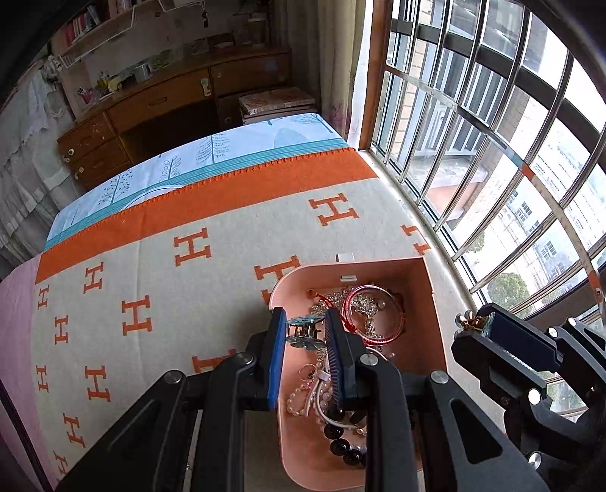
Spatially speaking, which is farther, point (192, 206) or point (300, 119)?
point (300, 119)

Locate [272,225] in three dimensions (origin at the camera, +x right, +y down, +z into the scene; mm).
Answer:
(-33, -36, 264)

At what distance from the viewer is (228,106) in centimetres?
82.5

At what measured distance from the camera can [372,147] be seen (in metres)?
0.888

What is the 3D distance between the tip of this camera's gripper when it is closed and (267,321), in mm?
88

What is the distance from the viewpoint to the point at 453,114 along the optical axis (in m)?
0.424

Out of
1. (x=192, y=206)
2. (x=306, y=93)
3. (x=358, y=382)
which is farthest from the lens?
(x=306, y=93)

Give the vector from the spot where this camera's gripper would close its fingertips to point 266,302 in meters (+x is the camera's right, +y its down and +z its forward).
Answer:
(-0.033, 0.009, 0.088)

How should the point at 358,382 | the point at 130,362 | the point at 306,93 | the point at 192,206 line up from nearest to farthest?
1. the point at 358,382
2. the point at 130,362
3. the point at 192,206
4. the point at 306,93

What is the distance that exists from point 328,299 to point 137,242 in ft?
0.847

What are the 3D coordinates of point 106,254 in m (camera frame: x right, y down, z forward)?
(-0.282, -0.004, 0.250)

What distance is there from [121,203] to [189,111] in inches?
30.85

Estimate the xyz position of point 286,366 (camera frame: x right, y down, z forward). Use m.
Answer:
(-0.013, 0.094, 0.185)

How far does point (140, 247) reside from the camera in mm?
254

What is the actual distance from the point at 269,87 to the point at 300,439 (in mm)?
1116

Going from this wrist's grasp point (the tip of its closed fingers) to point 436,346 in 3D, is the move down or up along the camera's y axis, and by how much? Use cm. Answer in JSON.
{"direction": "down", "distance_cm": 3.6}

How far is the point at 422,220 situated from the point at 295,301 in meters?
0.673

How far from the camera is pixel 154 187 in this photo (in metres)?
0.315

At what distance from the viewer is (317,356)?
0.618ft

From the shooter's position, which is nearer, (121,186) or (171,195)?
(171,195)

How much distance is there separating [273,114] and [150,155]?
0.741 m

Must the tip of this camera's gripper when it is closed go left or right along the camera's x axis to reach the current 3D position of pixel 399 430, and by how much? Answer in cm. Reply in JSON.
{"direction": "right", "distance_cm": 2.6}

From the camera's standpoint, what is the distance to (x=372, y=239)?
9.91 inches

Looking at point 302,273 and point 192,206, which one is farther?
point 192,206

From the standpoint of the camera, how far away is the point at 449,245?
639 mm

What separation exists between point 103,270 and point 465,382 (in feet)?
1.508

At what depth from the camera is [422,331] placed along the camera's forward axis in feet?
0.575
